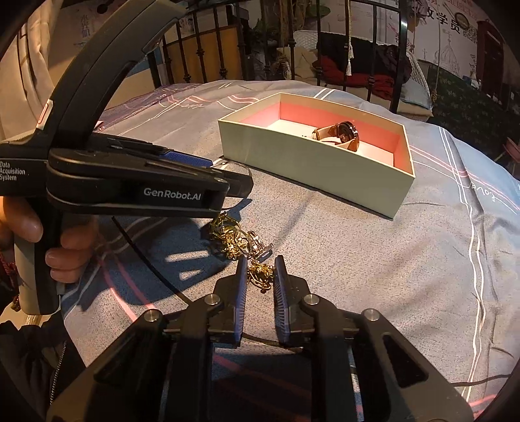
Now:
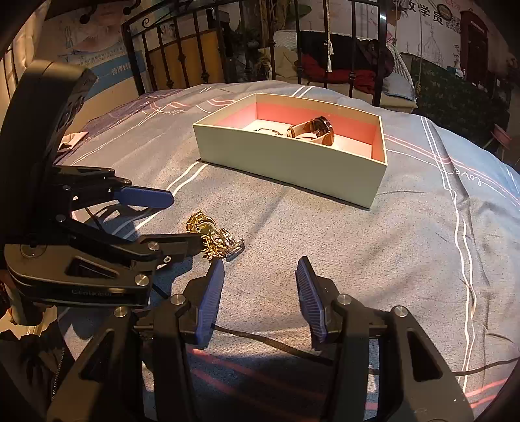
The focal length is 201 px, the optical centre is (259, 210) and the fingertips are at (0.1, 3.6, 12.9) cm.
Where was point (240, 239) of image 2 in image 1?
[268, 243]
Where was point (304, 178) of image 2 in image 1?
[331, 184]
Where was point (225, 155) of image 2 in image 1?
[250, 153]
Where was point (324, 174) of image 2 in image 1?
[352, 181]
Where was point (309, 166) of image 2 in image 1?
[338, 171]
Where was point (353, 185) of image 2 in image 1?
[379, 194]
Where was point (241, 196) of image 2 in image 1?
[268, 198]
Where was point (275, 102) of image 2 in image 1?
[299, 103]
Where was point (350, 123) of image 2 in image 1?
[374, 130]
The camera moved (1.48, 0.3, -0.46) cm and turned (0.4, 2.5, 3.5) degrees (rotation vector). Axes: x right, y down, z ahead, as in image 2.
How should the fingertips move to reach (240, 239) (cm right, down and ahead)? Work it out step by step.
Match in image 1: (268, 243)
Lens distortion: small
Corrected for the turn = (268, 243) rotated by (-0.4, -2.5, -3.5) degrees = (261, 244)
Parallax in x = 261 - 240 = 21 px
Pixels from centre = 261 - 259 = 2 px
Depth = (focal length * move right - pixels from centre * move ahead) / parallax = (201 * 1.48 - 2 * (-0.46)) / 21 = (297.48 - (-0.92)) / 21 = 298.4 / 21 = 14.2 cm
Right of the camera = (x - centre x) * depth / focal length = (240 - 259) * 14.2 / 201 = -1.3 cm
Down from the camera = (y - centre y) * depth / focal length = (239 - 210) * 14.2 / 201 = 2.0 cm
From the fingertips = (right, down, depth) - fingertips = (-1.3, 2.0, 14.2) - (0.1, 3.6, 12.9) = (-1.4, -1.6, 1.3) cm
Between the fingers? no
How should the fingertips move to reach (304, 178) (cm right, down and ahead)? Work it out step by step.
Match in image 1: (331, 184)
Lens distortion: too large to triangulate
Estimated depth ~ 17.8 cm
Right of the camera = (x - centre x) * depth / focal length = (304 - 259) * 17.8 / 201 = 4.0 cm
Down from the camera = (y - centre y) * depth / focal length = (178 - 210) * 17.8 / 201 = -2.8 cm
From the fingertips = (right, down, depth) - fingertips = (4.0, -2.8, 17.8) - (0.1, 3.6, 12.9) = (3.9, -6.4, 4.9) cm
Between the fingers? no
